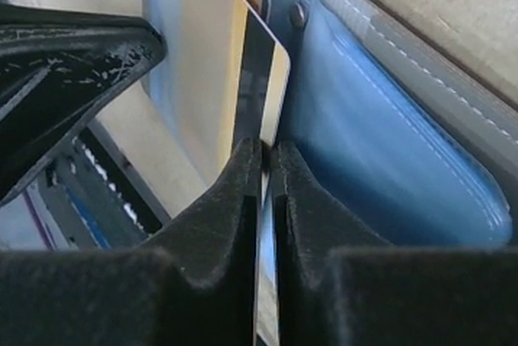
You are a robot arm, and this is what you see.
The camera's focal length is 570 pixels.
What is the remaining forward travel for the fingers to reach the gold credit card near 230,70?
2.4 cm

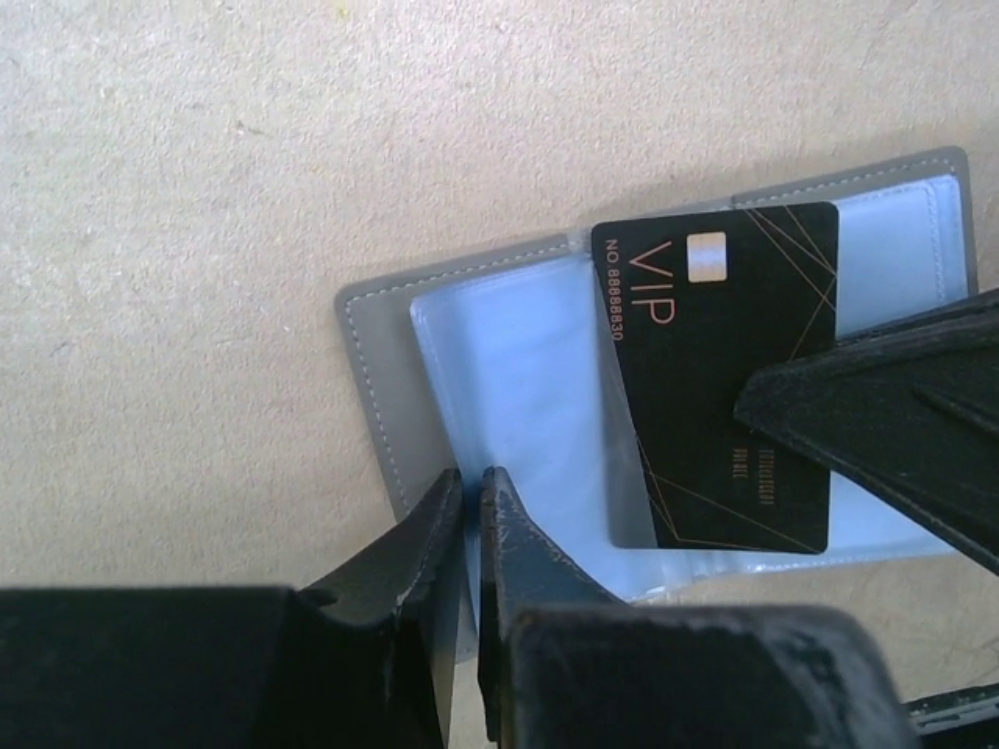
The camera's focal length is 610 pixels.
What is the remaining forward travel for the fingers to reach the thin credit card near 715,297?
2.5 cm

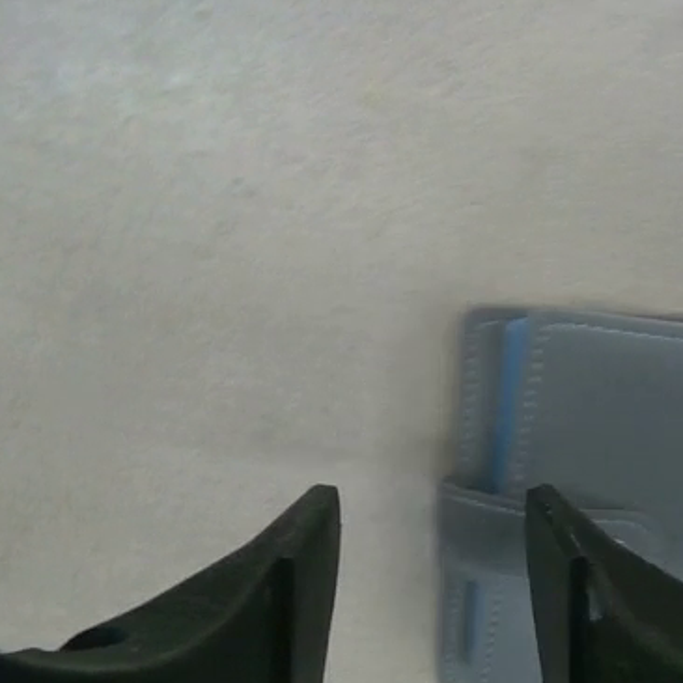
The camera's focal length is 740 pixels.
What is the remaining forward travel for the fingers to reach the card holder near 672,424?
2.0 cm

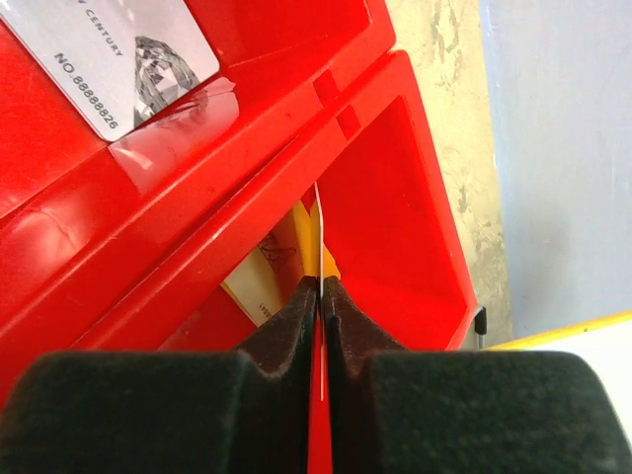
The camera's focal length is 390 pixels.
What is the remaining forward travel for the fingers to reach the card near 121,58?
4.2 cm

